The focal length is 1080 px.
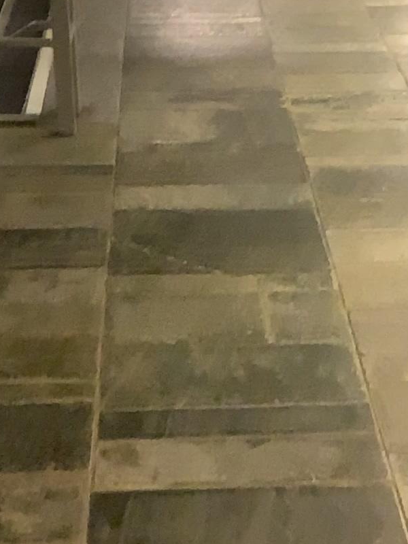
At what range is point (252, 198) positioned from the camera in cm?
311

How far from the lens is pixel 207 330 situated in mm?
2556

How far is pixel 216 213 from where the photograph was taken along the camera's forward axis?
3.03m

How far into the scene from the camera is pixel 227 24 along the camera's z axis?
442 cm

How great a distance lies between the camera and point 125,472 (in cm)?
214

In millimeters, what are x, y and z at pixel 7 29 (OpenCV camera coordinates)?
(-844, -1042, 4609)

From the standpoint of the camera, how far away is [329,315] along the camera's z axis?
2609mm

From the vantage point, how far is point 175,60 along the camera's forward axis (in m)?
4.07

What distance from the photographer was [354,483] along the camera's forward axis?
2.11 metres

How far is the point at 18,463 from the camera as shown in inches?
85.5
